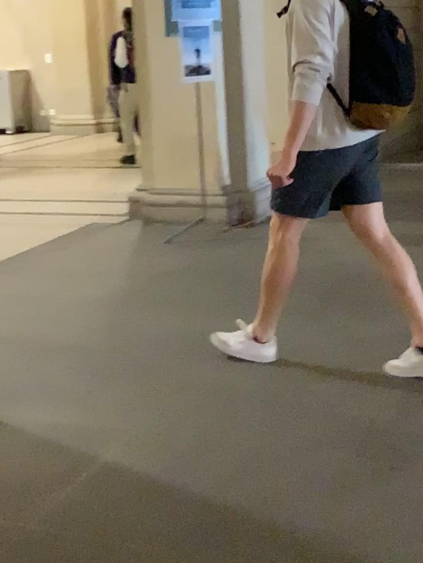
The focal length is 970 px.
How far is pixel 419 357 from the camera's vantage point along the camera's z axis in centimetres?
392

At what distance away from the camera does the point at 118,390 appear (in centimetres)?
396

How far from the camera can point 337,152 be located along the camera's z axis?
12.3 ft

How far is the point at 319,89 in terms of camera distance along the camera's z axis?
369 centimetres

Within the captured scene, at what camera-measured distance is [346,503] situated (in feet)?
9.73

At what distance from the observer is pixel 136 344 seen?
177 inches

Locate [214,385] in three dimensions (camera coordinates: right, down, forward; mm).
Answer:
(11, 414, 3969)

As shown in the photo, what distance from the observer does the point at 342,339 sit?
4.47 metres

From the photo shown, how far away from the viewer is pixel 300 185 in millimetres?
3902

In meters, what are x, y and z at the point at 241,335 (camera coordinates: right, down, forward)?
(0.13, 0.23, 4.28)

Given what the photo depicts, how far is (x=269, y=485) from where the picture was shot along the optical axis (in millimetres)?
3102
